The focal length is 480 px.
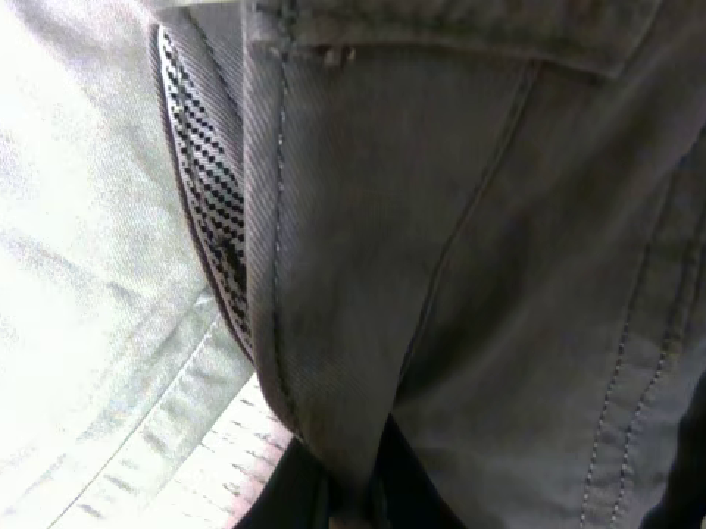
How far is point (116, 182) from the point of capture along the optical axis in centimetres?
10.7

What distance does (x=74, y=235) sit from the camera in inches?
4.31

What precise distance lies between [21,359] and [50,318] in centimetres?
1.4

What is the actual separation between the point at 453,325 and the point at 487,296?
0.010 meters

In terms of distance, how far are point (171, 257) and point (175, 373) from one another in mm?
31

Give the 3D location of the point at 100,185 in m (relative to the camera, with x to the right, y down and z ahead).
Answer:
(-0.057, -0.018, 0.107)

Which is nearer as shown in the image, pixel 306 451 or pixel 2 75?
pixel 306 451

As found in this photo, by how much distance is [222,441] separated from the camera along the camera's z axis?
13.5cm

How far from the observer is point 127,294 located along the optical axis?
0.372 ft

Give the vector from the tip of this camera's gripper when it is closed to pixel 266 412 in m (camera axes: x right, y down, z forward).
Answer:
(-0.023, 0.008, 0.039)

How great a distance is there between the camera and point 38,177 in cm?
10.6

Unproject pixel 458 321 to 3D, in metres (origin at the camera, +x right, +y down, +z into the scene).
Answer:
(0.024, 0.013, 0.110)

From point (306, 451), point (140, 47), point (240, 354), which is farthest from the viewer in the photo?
point (240, 354)

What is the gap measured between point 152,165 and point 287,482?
76mm

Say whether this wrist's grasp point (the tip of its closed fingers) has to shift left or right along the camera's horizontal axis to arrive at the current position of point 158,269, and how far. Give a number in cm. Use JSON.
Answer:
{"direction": "left", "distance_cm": 4.5}

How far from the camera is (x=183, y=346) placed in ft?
0.393

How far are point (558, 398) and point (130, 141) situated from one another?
12.1cm

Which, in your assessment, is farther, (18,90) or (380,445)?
(18,90)

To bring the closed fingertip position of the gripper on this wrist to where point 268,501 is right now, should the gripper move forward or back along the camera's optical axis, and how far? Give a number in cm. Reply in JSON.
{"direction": "back", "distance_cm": 3.6}

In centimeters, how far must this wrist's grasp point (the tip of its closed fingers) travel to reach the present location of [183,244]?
5.7

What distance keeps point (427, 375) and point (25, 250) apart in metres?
0.098

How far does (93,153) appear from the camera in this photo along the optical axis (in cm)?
10.6

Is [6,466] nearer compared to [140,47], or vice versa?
[140,47]

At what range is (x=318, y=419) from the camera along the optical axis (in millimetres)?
80

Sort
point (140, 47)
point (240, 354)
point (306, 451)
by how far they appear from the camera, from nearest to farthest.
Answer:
point (306, 451) < point (140, 47) < point (240, 354)

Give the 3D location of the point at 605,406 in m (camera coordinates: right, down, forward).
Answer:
(0.066, 0.037, 0.125)

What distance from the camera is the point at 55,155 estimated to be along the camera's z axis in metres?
0.105
